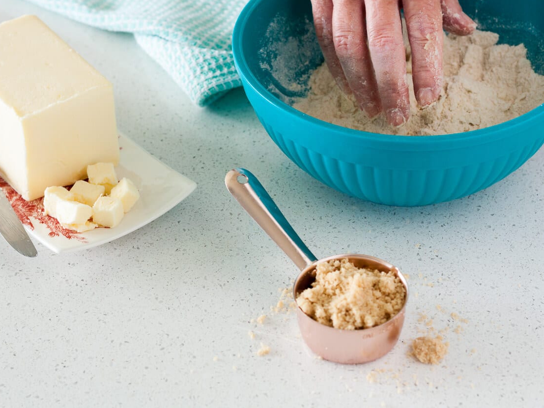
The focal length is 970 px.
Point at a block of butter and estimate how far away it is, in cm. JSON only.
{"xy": [31, 104], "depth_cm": 60.8}
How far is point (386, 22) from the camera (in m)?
0.58
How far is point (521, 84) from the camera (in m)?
0.63
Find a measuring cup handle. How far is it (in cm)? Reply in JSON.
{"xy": [268, 215], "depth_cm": 56.9}
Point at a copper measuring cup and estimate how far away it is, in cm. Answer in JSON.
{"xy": [308, 262], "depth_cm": 54.8}
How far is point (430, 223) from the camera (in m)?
0.62
